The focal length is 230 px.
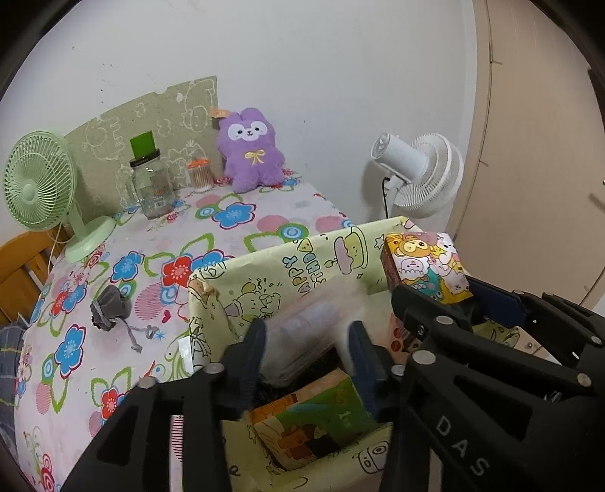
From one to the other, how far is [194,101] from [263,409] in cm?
61.7

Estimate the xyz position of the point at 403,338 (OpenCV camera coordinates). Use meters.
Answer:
(0.067, 0.050, 0.142)

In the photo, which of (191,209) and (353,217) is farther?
(353,217)

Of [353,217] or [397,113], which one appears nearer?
[397,113]

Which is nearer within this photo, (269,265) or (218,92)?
(269,265)

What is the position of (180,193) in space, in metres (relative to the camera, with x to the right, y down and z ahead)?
(-0.316, -0.182, 0.513)

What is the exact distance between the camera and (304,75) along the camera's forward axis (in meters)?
0.47

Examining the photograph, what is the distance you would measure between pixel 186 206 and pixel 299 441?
48.1cm

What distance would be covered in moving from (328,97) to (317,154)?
181 millimetres

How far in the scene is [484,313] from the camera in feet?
0.34

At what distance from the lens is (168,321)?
0.781 feet

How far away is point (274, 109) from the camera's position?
511 millimetres

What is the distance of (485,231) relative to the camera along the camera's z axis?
0.85 m

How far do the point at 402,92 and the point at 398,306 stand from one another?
32.35 inches

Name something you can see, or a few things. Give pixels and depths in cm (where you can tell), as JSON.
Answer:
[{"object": "grey drawstring pouch", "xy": [110, 309], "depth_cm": 21.3}, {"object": "flowered table", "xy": [242, 227], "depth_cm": 37.3}, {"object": "purple plush toy", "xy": [252, 151], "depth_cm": 44.6}, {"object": "cartoon-printed storage box", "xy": [287, 265], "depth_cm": 17.7}, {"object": "clear plastic packet", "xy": [303, 333]}]

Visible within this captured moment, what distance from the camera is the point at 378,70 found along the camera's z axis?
1.679 feet

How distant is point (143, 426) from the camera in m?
0.04

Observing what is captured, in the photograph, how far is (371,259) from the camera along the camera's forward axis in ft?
0.69
